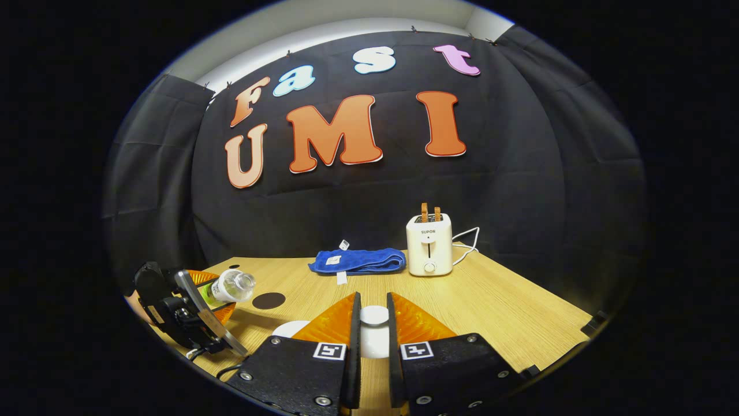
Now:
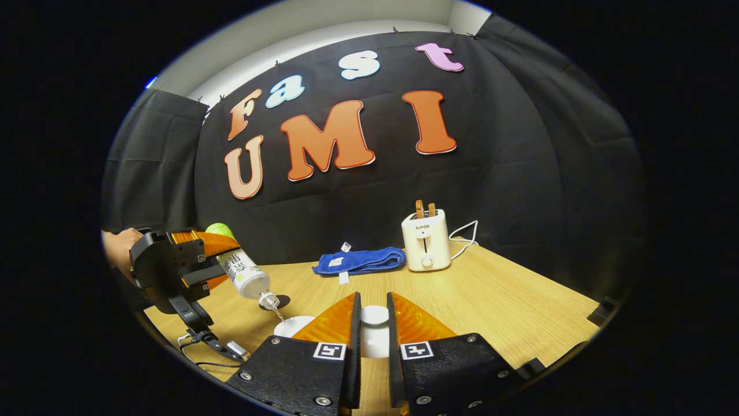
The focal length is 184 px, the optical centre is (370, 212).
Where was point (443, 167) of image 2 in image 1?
[450, 170]
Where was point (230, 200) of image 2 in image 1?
[227, 188]
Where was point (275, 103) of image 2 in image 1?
[282, 92]
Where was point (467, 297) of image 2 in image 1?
[469, 306]
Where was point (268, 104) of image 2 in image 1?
[275, 92]
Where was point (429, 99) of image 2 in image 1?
[443, 101]
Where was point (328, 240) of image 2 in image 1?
[326, 236]
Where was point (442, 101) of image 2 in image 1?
[456, 104]
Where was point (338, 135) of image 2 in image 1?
[346, 129]
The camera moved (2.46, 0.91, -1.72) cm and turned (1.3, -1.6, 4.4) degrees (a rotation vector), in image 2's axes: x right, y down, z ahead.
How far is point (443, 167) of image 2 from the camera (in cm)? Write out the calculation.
Same point in image 1: (450, 170)
Lens distortion: too large to triangulate
Depth ~ 57.1 cm
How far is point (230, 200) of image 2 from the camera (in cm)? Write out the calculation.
Same point in image 1: (227, 188)
Lens distortion: too large to triangulate
Depth ~ 72.0 cm
